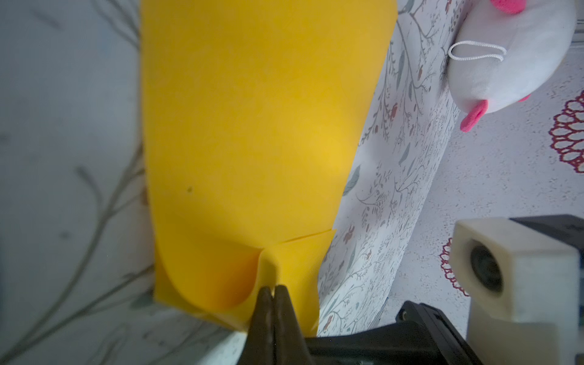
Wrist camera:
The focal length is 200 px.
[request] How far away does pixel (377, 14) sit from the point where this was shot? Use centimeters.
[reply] Roughly 9.4 centimeters.
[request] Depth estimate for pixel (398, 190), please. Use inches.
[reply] The camera is 10.2 inches from pixel (398, 190).
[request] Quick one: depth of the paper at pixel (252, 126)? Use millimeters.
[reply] Its depth is about 62 millimeters.
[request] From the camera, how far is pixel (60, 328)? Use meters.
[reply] Depth: 0.042 meters.
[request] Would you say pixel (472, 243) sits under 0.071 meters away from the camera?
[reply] no
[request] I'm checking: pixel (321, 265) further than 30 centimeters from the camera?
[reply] no
